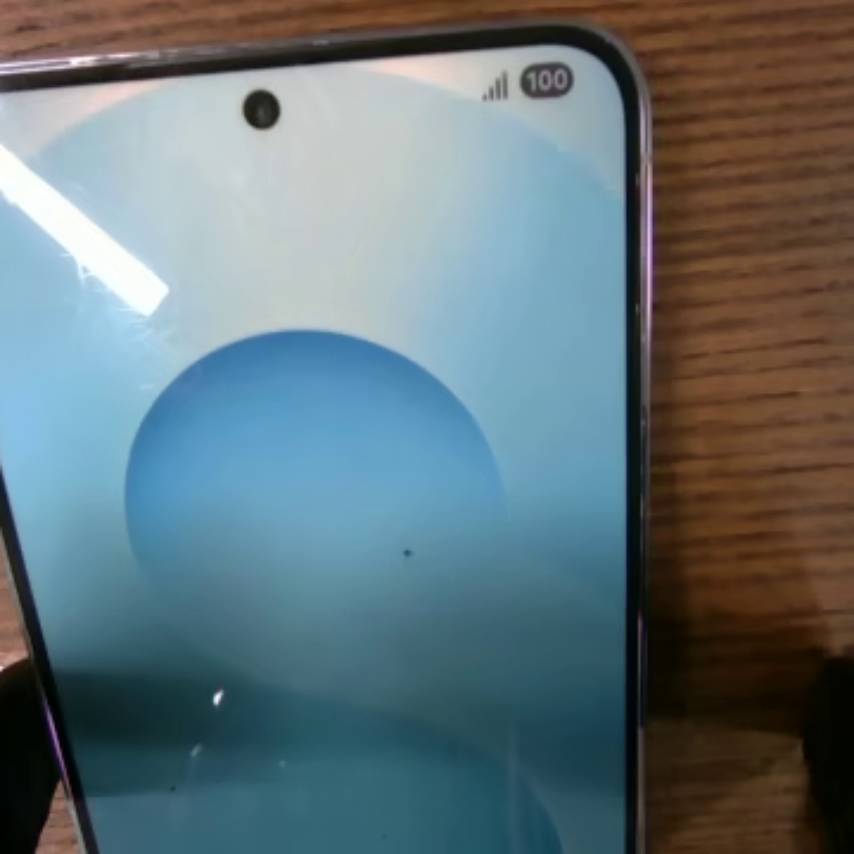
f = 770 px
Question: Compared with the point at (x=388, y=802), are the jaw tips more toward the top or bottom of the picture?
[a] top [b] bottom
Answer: [a] top

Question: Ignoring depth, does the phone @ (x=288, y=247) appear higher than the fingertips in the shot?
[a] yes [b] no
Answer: [a] yes

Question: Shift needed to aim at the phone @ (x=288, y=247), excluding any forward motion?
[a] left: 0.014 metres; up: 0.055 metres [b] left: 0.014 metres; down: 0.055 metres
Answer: [a] left: 0.014 metres; up: 0.055 metres

